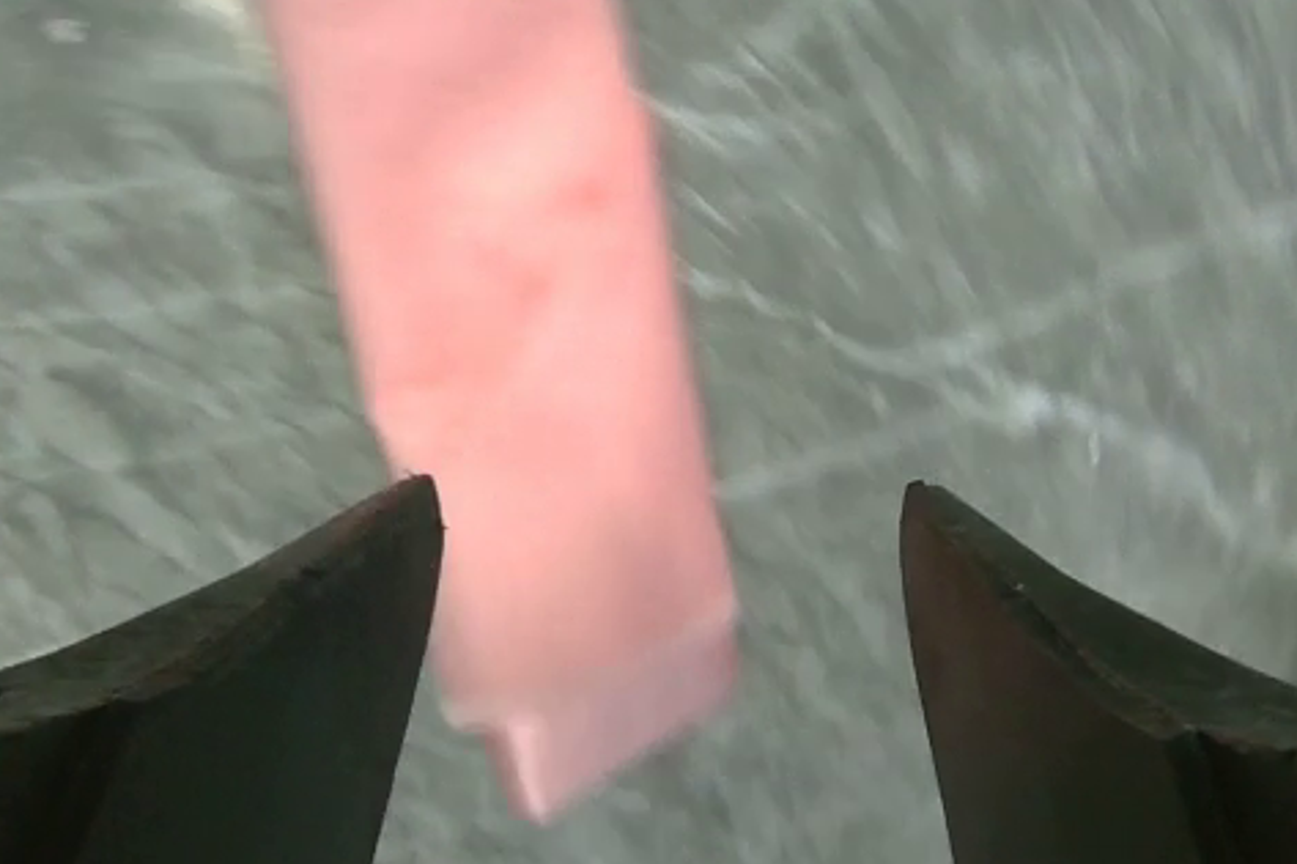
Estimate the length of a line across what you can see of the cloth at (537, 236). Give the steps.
Real size ≈ 8.0 cm
Edges: (339, 292), (661, 202)
Apparent size = sqrt((661 - 339)^2 + (292 - 202)^2) = 334 px
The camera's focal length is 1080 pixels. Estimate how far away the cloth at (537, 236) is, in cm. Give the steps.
Depth = focal length * real size / apparent size = 1080 * 8.0 / 334 = 25.9 cm
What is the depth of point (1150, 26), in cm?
35.1
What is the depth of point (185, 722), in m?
0.078
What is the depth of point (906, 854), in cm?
34.2
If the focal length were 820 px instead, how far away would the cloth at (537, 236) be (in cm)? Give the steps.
Depth = focal length * real size / apparent size = 820 * 8.0 / 334 = 19.6 cm
